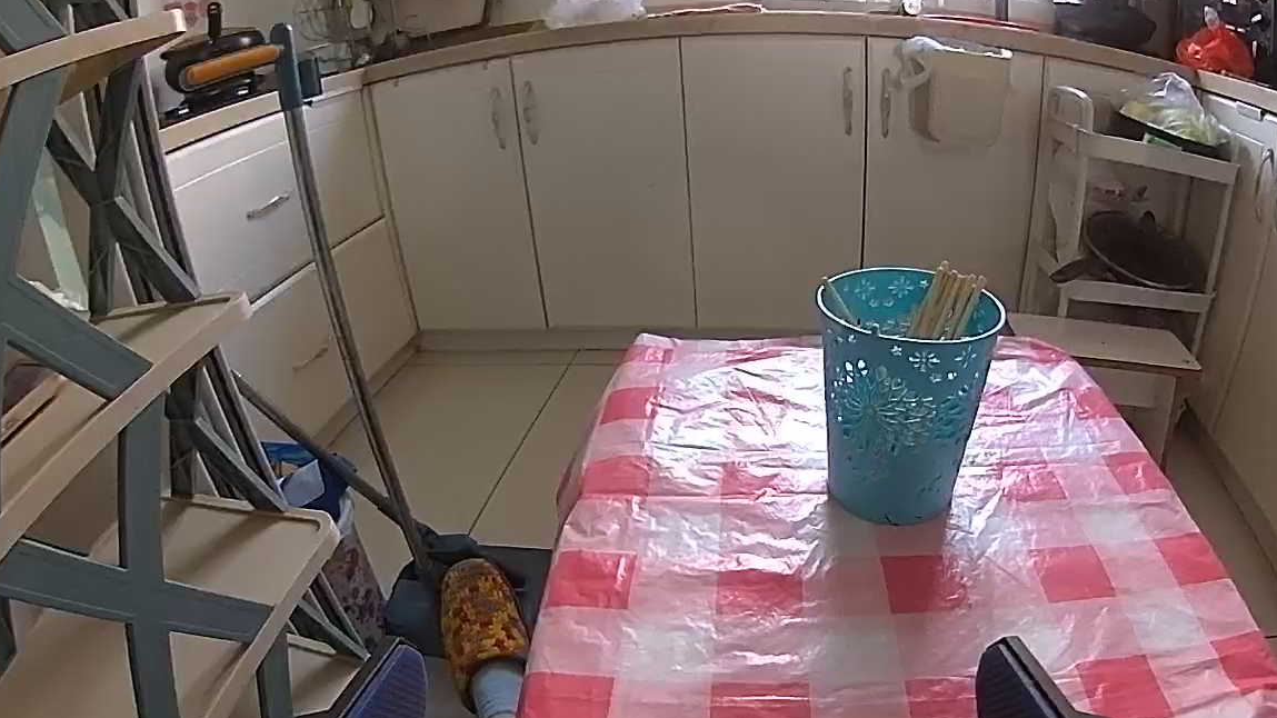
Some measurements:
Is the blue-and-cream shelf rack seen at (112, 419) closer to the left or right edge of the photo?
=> left
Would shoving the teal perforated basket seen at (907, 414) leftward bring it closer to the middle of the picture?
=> yes
